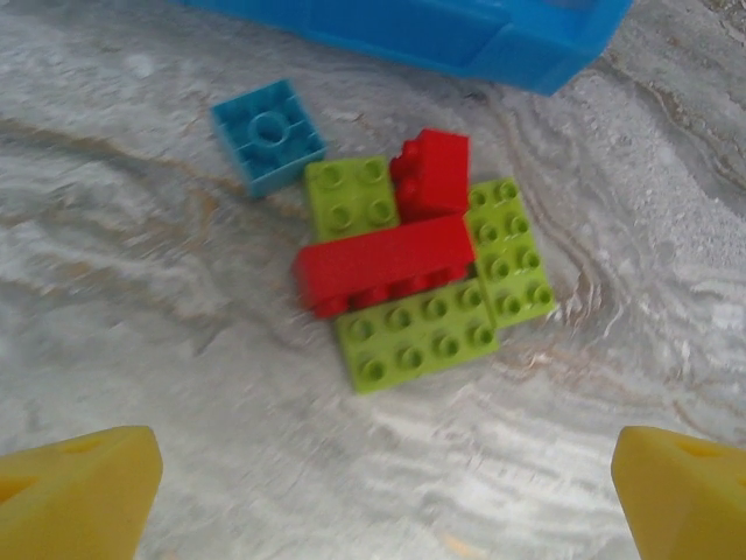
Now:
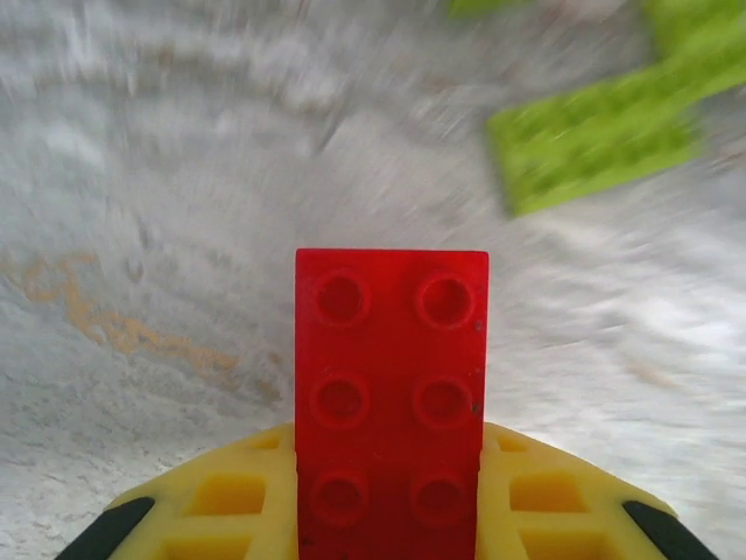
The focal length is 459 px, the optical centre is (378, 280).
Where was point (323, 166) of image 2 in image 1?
[200, 366]
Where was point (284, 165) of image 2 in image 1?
[168, 364]
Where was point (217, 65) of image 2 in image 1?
[122, 281]
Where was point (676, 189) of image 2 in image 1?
[488, 392]
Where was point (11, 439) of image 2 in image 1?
out of view
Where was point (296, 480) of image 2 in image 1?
on the gripper
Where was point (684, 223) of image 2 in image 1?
[494, 419]
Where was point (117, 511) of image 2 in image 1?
on the gripper
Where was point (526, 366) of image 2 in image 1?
[356, 540]
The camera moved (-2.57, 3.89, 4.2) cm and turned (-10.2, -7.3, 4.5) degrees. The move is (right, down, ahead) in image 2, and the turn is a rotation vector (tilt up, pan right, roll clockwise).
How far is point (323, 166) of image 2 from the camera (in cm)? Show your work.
Match in image 1: (200, 366)
Lens distortion: small
Without the rotation = (200, 366) rotated by (10.2, 7.3, -4.5) degrees = (271, 292)
Disparity in y = 292 − 166 = 126 px
Pixels from centre = 292 − 280 = 12 px
Depth = (focal length × move down − pixels from centre × move ahead) / disparity = (459 × 3.89 − 12 × 4.2) / 126 = (1785.51 − 50.4) / 126 = 1735.11 / 126 = 13.8 cm
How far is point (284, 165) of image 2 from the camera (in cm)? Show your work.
Match in image 1: (168, 364)
Lens distortion: small
Without the rotation = (168, 364) rotated by (10.2, 7.3, -4.5) degrees = (242, 292)
Disparity in y = 292 − 165 = 127 px
Pixels from centre = 292 − 280 = 12 px
Depth = (focal length × move down − pixels from centre × move ahead) / disparity = (459 × 3.89 − 12 × 4.2) / 127 = (1785.51 − 50.4) / 127 = 1735.11 / 127 = 13.7 cm
